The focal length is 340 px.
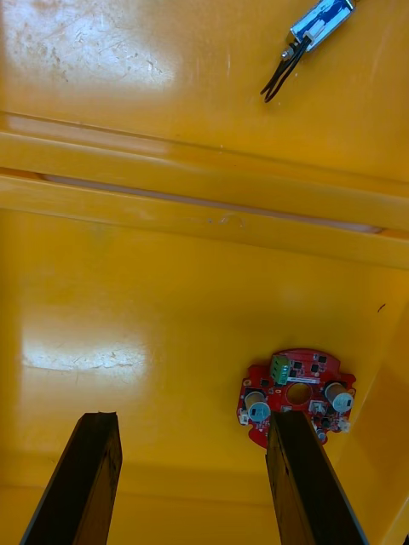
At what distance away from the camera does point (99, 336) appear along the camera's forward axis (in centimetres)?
24.3

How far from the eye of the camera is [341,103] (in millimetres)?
192

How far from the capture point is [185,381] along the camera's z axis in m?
0.259

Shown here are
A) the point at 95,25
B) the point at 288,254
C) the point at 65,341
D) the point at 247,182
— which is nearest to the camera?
the point at 247,182

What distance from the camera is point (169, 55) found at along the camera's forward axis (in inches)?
7.14

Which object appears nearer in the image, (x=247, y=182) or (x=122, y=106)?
(x=247, y=182)

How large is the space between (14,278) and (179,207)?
0.145m

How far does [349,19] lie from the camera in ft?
0.582

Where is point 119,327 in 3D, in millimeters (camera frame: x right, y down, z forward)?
(-55, 45, 240)

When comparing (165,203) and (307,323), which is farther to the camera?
(307,323)

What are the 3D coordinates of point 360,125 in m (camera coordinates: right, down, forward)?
(0.098, -0.082, 0.197)

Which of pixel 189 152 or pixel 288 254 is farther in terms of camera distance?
pixel 288 254

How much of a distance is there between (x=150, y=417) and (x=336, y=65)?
0.277m

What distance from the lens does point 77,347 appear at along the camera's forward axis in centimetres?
24.5

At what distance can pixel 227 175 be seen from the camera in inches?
5.58

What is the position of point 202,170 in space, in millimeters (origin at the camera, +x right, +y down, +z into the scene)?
(3, -39, 140)

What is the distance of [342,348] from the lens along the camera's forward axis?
0.826 feet

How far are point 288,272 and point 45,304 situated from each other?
169 mm

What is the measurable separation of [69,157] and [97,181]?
0.014 m

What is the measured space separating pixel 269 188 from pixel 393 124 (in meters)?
0.112

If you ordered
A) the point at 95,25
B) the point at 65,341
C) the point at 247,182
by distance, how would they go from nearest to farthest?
the point at 247,182 < the point at 95,25 < the point at 65,341

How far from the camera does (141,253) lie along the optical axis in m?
0.221

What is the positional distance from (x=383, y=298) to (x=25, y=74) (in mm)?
268
